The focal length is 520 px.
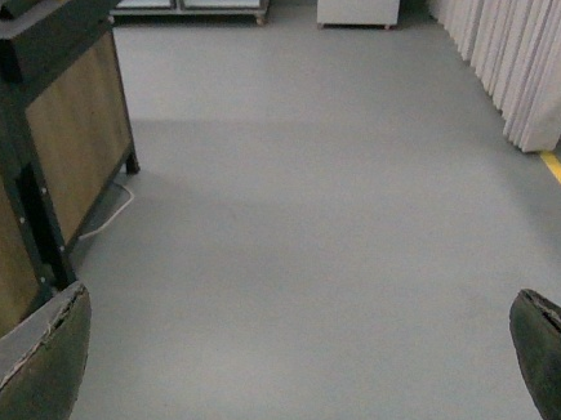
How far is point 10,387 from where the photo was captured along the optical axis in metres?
0.071

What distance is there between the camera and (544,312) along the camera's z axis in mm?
92

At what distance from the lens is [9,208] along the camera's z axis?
939mm

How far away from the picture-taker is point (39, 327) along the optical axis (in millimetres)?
82

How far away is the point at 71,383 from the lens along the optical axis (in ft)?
0.292

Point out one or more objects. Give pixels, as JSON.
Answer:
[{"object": "black counter", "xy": [58, 19]}, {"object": "cabinet", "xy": [78, 133]}]
